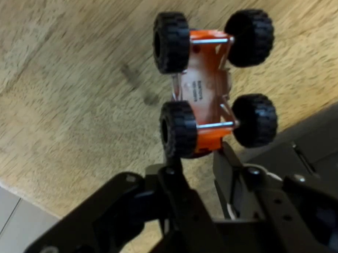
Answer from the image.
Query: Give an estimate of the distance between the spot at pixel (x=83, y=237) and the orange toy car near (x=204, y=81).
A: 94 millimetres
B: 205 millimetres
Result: A: 94 millimetres
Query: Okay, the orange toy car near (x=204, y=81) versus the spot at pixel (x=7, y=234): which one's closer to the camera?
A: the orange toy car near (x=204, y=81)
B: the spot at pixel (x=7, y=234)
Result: A: the orange toy car near (x=204, y=81)
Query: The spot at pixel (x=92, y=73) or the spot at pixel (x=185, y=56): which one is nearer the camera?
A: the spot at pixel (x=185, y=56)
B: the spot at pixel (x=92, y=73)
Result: A: the spot at pixel (x=185, y=56)
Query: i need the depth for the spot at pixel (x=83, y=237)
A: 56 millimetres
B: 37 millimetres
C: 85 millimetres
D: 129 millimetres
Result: C: 85 millimetres
